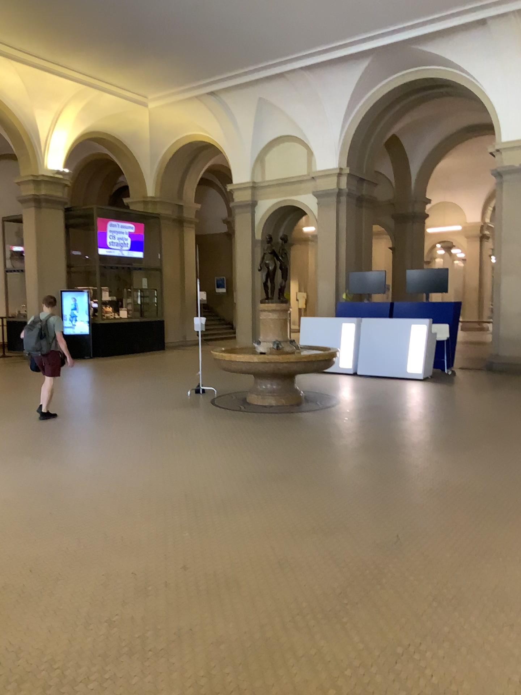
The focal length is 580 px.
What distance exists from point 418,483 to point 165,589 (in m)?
2.41

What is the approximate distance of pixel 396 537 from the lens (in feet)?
12.3

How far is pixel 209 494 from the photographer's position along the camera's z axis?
4.54 metres

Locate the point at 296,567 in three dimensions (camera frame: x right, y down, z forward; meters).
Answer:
(0.21, 1.33, 3.36)

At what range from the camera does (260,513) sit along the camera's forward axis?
164 inches

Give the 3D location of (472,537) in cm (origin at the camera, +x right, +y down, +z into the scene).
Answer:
(137, 127, 371)

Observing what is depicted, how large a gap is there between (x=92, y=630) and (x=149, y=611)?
29 centimetres

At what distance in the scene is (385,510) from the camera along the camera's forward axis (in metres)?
4.19

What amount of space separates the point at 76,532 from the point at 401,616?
2.17 metres

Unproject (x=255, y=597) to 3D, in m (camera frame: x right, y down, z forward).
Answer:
(-0.02, 1.35, 3.03)

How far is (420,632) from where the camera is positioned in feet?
8.86

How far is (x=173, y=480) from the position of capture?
4.84 meters

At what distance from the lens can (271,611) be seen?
2896 mm

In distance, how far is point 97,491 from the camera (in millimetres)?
4586

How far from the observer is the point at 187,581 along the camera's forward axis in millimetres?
3203
